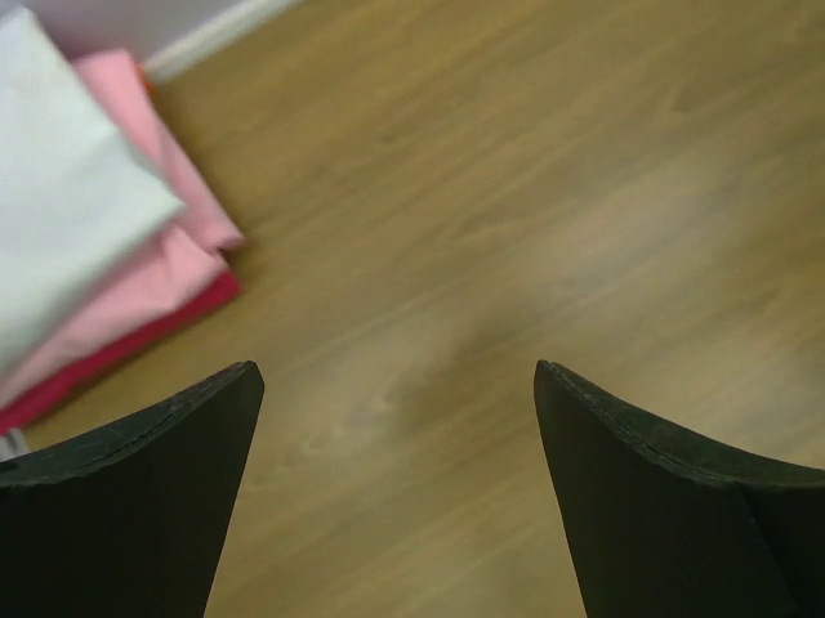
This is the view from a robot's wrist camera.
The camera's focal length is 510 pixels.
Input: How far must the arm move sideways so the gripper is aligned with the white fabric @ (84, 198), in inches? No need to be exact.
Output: Left: 8 inches.
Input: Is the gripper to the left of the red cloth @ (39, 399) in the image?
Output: No.
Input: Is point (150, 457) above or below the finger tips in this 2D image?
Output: Below.
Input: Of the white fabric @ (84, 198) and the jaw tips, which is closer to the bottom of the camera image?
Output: The jaw tips.
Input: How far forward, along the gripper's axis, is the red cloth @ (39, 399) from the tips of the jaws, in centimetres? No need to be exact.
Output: About 9 centimetres.
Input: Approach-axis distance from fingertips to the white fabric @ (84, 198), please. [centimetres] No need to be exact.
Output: About 18 centimetres.
